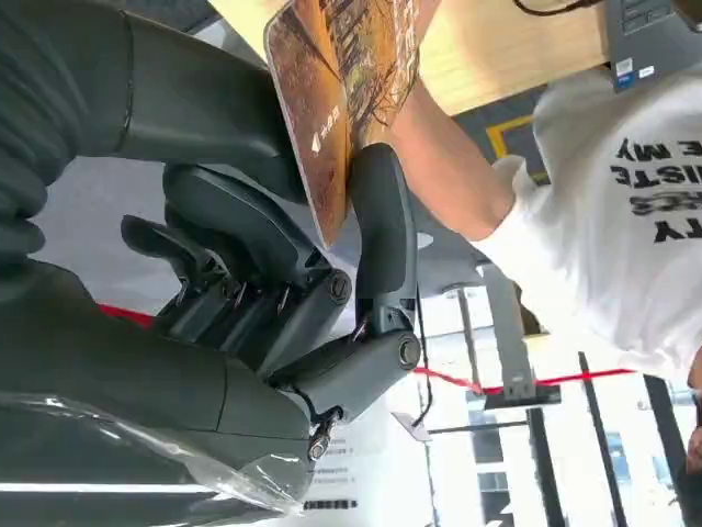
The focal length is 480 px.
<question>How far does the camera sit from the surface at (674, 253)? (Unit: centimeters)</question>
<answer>Roughly 59.5 centimeters</answer>
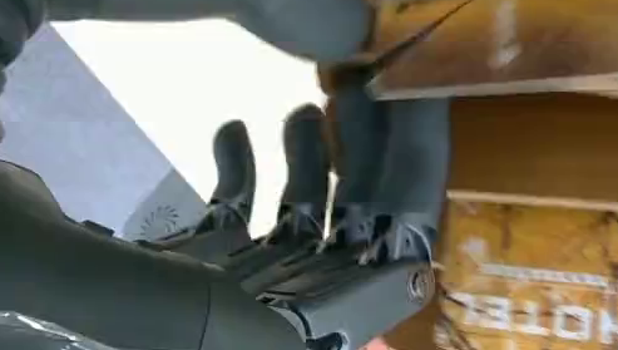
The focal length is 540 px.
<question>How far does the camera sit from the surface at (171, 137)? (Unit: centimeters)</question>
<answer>Roughly 38.7 centimeters</answer>
